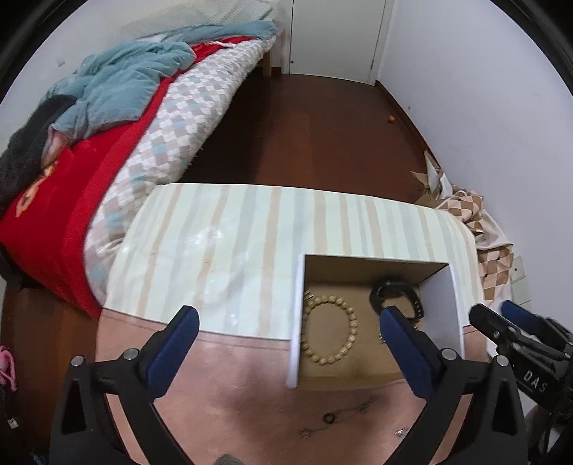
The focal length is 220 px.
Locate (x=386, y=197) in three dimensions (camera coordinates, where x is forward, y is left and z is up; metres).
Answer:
(0.955, -0.468, 0.168)

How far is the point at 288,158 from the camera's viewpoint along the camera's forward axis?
41.16 inches

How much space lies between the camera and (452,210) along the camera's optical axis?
1.894ft

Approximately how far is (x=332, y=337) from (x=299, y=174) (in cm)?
85.4

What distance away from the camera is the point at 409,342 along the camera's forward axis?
0.239 ft

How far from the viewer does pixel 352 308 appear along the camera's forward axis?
0.780 feet

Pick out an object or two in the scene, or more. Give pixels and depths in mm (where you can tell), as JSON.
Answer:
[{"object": "open white box", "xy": [294, 323]}, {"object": "beige bead bracelet", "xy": [332, 332]}, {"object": "black band", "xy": [396, 292]}, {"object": "striped cloth", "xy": [229, 236], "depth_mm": 289}, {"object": "bed", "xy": [107, 136]}, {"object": "dark ring", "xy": [328, 418]}]

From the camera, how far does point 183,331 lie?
0.088m

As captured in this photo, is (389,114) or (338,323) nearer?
(338,323)

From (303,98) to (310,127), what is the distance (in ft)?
1.490

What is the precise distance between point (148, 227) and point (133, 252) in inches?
1.81

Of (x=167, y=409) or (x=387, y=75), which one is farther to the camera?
(x=387, y=75)

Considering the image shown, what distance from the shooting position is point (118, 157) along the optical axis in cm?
31.4

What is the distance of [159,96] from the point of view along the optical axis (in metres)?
0.443

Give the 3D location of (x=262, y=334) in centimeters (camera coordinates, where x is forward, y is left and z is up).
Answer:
(22.6, 2.7, -11.3)

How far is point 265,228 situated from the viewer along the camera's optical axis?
297 millimetres

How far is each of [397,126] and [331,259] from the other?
158.3 cm
